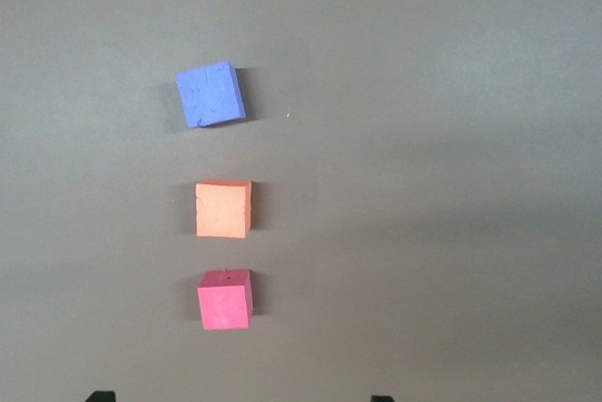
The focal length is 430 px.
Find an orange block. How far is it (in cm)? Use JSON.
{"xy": [221, 199], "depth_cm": 50.2}
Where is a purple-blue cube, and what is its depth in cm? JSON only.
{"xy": [208, 88], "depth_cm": 46.6}
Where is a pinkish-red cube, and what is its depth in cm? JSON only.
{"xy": [224, 290], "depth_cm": 53.9}
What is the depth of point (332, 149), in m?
0.53
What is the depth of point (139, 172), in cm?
55.6
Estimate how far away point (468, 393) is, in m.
0.63
